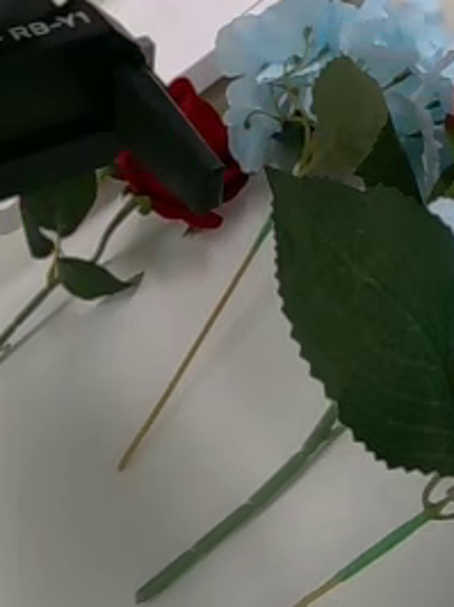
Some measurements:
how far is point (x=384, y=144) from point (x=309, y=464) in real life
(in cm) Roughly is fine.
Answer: 14 cm
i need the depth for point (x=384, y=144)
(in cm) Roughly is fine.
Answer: 39 cm
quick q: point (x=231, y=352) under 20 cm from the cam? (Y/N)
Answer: N
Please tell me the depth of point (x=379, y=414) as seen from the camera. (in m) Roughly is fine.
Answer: 0.26 m
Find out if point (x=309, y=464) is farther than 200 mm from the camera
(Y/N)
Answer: Y
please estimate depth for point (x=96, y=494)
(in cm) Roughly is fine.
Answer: 46 cm
